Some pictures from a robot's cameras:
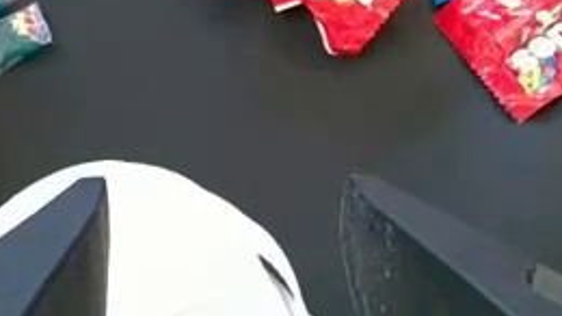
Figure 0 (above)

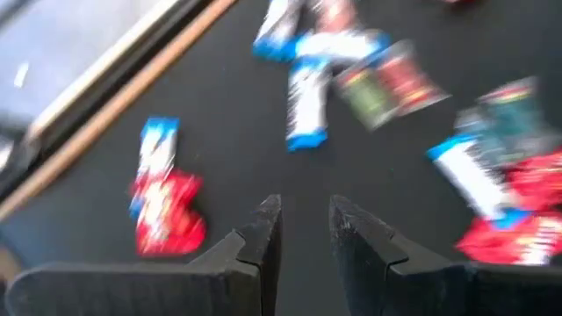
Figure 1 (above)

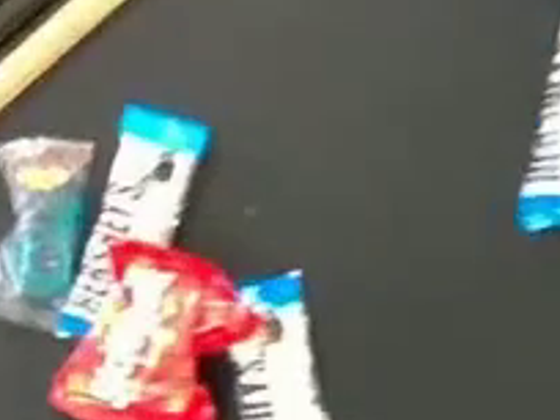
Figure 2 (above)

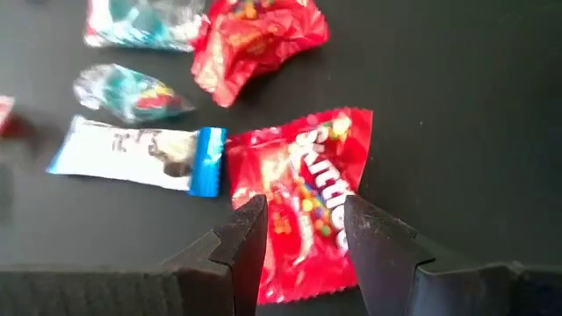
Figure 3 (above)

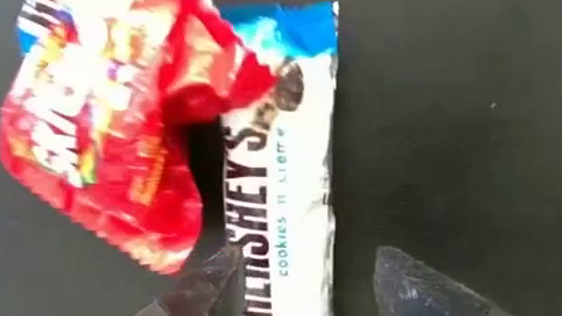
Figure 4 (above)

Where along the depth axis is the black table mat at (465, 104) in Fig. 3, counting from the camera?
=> Approximately 141 millimetres.
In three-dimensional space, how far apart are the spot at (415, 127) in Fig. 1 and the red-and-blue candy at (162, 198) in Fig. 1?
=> Approximately 258 millimetres.
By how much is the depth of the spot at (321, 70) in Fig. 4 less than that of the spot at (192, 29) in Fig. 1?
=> 205 millimetres.
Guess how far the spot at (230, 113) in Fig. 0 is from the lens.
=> Approximately 361 millimetres.
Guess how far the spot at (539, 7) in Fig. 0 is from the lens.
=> Approximately 328 millimetres.
